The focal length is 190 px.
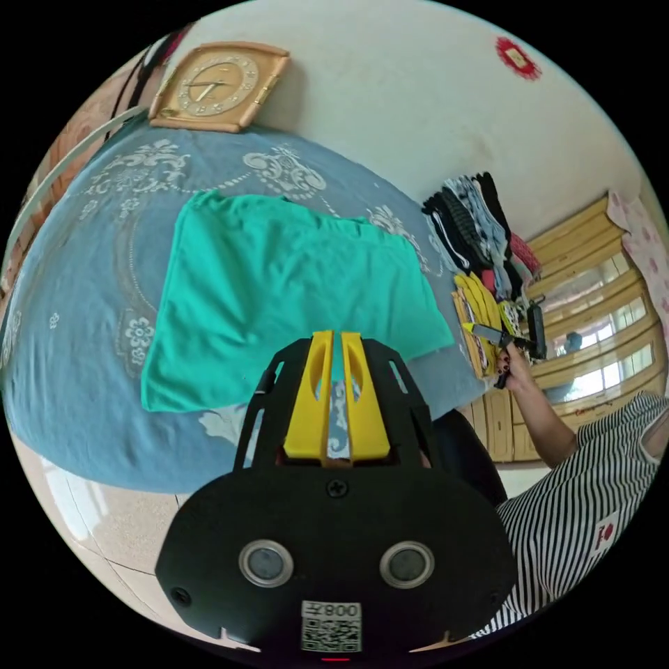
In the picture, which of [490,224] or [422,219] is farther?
[422,219]

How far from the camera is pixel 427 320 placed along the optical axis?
56.4 cm

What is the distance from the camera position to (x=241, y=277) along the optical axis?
11.83 inches

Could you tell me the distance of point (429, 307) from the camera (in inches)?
23.08

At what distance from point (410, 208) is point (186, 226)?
106.7cm

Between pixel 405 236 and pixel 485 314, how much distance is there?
0.478 metres

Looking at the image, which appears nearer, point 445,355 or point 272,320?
point 272,320

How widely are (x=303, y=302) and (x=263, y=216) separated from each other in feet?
0.723

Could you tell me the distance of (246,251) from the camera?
31.6 centimetres

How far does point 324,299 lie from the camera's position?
0.383 meters

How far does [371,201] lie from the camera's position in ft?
2.204

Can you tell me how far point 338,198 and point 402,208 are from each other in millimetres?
467

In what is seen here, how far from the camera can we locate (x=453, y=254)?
876 millimetres

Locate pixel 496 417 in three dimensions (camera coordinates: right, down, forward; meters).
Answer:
(1.742, 0.860, 1.618)

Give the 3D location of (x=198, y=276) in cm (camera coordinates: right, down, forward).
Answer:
(-22.5, -10.2, 25.8)

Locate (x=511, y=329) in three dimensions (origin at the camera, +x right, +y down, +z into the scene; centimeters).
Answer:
(97.2, -5.2, 83.2)

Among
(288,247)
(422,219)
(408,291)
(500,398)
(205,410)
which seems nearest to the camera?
(205,410)

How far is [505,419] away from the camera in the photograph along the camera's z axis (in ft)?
5.005

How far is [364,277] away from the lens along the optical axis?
46.6cm

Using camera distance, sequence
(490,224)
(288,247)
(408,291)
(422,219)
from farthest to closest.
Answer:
1. (422,219)
2. (490,224)
3. (408,291)
4. (288,247)

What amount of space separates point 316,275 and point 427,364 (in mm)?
375
